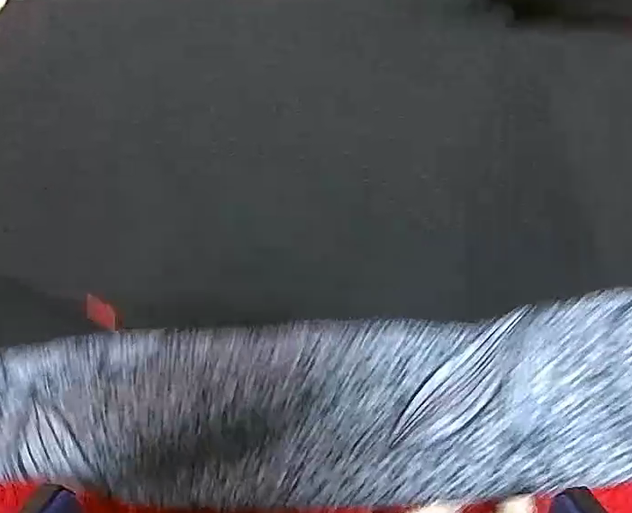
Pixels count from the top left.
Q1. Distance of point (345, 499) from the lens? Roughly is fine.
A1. It's roughly 0.12 metres from the lens.

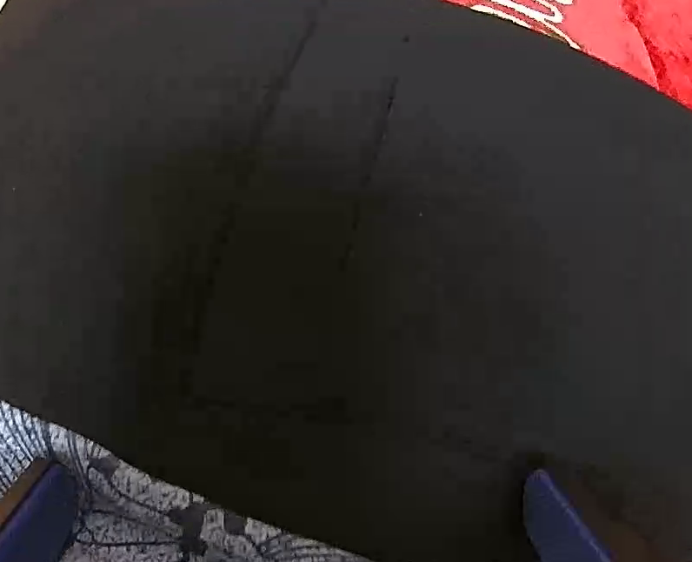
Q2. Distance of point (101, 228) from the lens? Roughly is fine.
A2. It's roughly 0.11 metres from the lens.

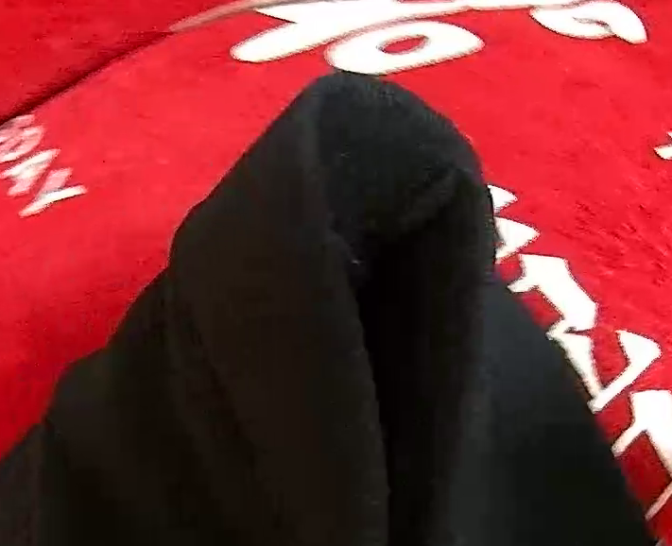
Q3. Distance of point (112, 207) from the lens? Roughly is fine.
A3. It's roughly 0.32 metres from the lens.

